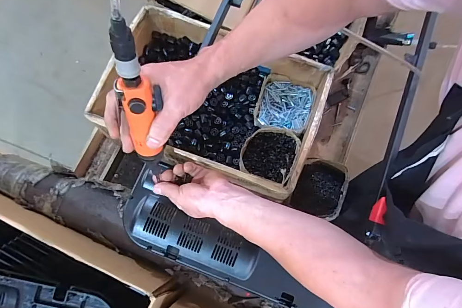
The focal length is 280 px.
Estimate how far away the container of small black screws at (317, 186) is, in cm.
76.3
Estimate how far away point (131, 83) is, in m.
0.331
